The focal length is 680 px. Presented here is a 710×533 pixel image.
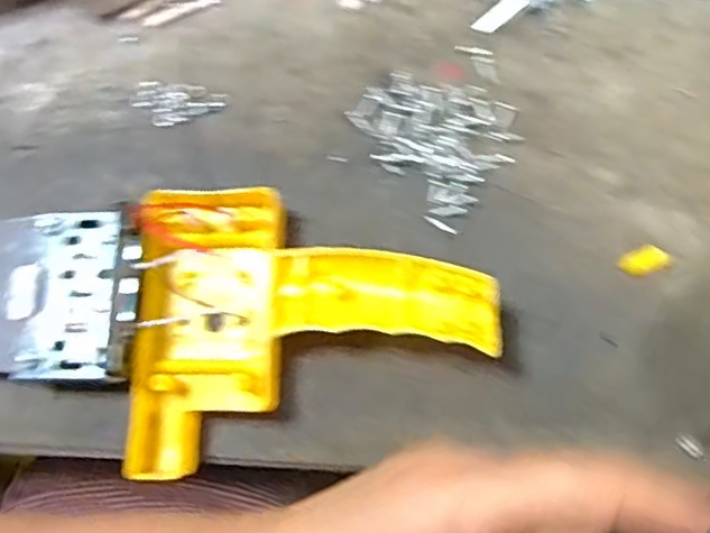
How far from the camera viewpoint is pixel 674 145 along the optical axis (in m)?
0.347

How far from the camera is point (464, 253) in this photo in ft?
1.080

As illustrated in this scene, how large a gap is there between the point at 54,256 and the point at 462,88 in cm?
21.6

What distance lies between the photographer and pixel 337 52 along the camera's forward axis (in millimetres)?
360

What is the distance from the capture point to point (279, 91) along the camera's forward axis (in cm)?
35.5

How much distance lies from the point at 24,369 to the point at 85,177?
102mm

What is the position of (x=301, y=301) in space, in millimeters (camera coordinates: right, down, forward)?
(-24, 15, 305)

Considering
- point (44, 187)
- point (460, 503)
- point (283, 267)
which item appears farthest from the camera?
point (44, 187)

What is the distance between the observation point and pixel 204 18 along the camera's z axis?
0.363 meters

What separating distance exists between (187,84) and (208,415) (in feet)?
0.554

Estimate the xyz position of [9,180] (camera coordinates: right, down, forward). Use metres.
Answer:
(-0.173, -0.043, 0.335)

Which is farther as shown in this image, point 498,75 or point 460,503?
point 498,75

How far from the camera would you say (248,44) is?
36.0 cm

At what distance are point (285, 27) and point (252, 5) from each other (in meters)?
0.023

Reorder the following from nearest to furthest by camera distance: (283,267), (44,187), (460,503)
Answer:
(460,503), (283,267), (44,187)

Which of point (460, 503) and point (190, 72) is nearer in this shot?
point (460, 503)

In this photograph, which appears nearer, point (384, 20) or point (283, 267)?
point (283, 267)

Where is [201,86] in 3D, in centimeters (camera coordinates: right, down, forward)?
(-8.0, -9.4, 35.1)

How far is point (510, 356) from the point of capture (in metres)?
0.322

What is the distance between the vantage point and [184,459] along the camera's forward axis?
0.987 feet

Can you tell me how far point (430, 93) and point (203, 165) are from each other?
122 mm

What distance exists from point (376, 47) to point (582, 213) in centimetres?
13.6

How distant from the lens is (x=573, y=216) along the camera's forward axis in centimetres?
34.1
